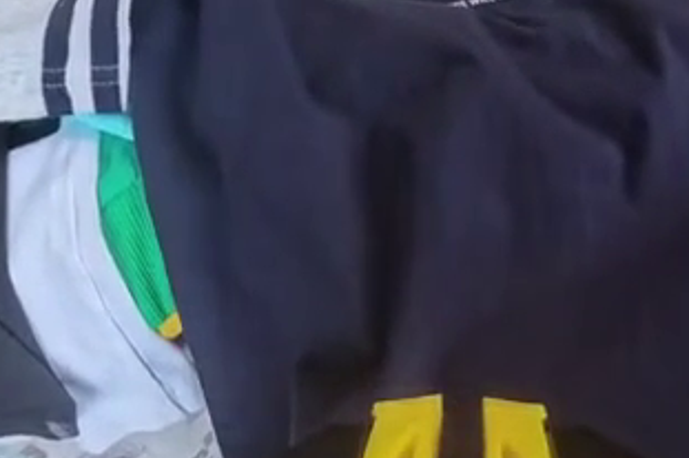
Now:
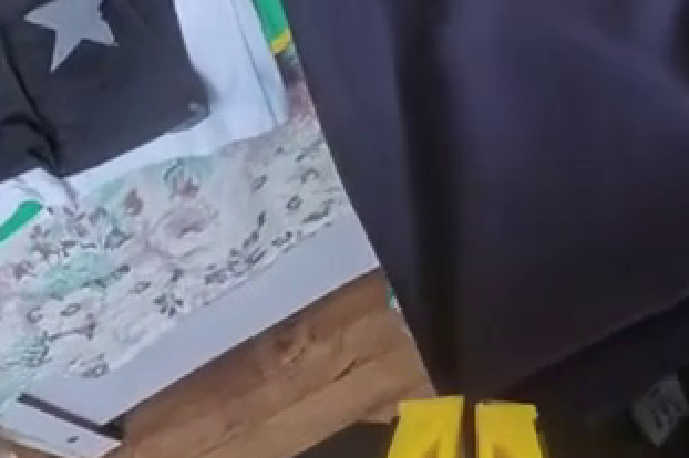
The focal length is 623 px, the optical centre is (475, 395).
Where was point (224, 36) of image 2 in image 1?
[86, 323]
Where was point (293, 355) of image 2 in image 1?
out of view
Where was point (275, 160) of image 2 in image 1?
hidden
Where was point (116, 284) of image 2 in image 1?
out of view
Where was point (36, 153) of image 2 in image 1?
out of view
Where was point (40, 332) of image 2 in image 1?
out of view
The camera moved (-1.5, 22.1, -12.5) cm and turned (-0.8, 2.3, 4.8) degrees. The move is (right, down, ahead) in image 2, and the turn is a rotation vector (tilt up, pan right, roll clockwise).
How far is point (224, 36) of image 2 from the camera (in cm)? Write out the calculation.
Match in image 1: (86, 323)
Lens distortion: too large to triangulate
Depth ~ 36.3 cm
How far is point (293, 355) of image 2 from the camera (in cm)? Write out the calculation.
Match in image 1: out of view, so can't triangulate
Depth ~ 92.7 cm
